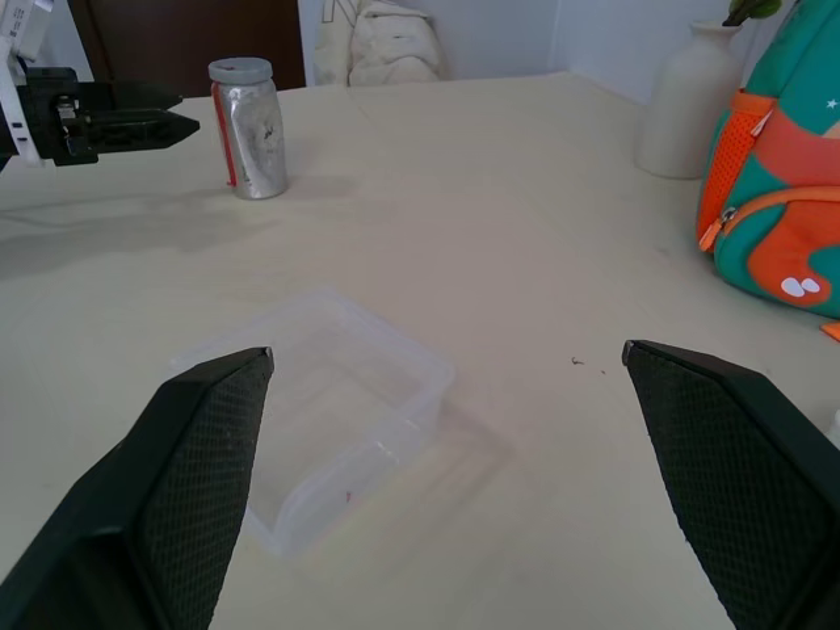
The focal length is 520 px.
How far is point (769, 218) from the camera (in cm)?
34.0
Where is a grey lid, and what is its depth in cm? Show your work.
Position in the image: (238, 71)
Endpoints: (209, 71), (272, 71)
Size in the image = 272 - 209 = 63 px
True size: about 4.8 cm
Depth = focal length * true size / size in the image = 520 * 4.8 / 63 = 39.6 cm
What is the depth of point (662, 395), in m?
0.090
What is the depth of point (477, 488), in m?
0.245
